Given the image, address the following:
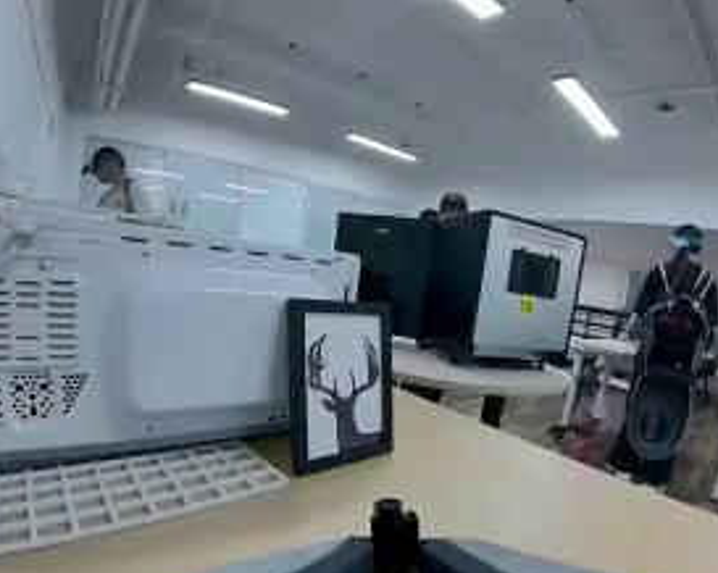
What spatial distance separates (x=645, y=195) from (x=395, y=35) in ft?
11.746

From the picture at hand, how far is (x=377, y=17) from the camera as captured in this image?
3909 millimetres

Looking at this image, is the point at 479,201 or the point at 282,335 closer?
the point at 282,335

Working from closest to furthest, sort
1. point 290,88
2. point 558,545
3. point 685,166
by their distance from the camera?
point 558,545 → point 685,166 → point 290,88

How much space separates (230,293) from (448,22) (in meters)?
4.470

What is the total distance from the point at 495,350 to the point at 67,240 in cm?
112.3

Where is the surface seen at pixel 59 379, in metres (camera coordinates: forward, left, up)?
(0.343, 0.301, -0.083)

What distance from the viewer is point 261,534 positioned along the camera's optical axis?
31.2cm

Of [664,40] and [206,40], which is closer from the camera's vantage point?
[664,40]

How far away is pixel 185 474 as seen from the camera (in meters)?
0.387

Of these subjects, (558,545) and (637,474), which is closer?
(558,545)

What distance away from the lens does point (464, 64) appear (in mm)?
4482

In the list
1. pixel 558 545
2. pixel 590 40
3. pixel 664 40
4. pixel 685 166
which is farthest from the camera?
pixel 685 166

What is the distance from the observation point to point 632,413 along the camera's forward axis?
5.960ft

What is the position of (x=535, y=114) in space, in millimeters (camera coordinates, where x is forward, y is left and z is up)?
(5172, -2421, 2498)

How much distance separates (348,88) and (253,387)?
19.735 ft

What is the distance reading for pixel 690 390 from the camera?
1.616 meters

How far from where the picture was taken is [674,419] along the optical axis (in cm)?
164.7

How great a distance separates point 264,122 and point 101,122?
2.172 meters

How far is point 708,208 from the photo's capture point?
375.9cm

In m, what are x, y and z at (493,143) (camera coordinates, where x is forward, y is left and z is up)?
(5.728, -1.978, 2.208)

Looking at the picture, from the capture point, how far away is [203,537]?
0.295 m

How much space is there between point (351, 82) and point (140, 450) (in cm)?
599.6
